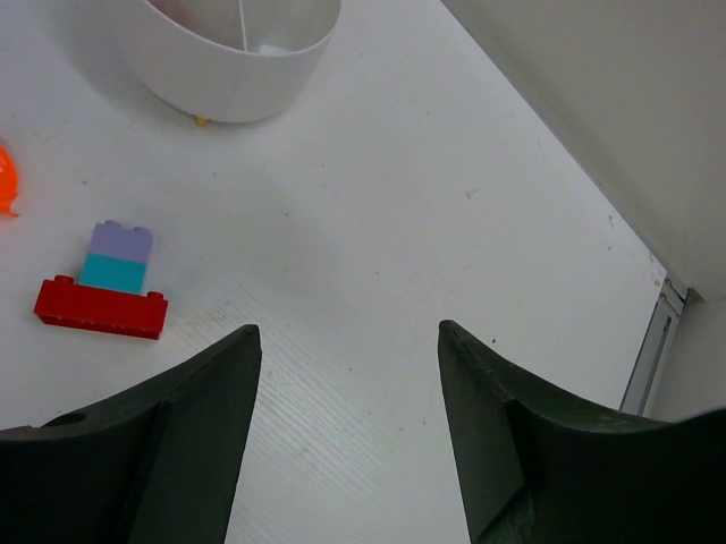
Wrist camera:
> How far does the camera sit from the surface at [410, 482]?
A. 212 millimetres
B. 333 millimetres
B
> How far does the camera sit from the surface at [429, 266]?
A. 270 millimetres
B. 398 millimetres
B
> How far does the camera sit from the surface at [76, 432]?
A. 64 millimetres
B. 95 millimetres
A
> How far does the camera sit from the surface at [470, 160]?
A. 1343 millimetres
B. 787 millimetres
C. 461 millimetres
C
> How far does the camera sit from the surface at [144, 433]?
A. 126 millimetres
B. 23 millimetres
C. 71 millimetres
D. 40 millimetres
C
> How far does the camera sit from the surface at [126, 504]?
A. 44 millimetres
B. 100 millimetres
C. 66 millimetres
C
